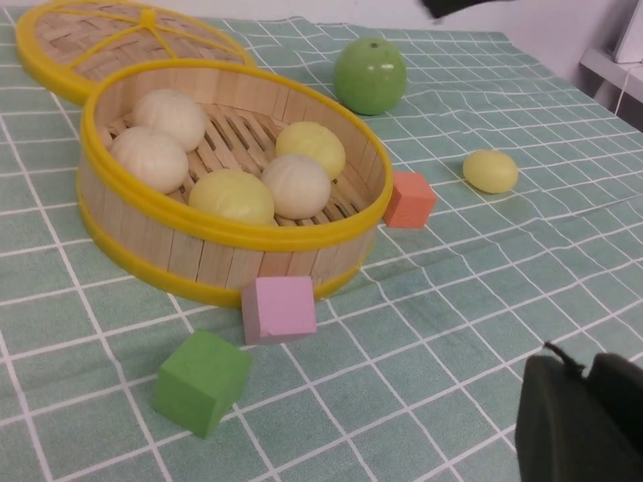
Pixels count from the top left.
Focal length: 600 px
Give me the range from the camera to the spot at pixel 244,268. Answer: approx. 371 mm
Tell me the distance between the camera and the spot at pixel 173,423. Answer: approx. 318 mm
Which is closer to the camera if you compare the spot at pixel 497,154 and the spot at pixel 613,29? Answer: the spot at pixel 497,154
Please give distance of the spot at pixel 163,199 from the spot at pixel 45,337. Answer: approx. 98 mm
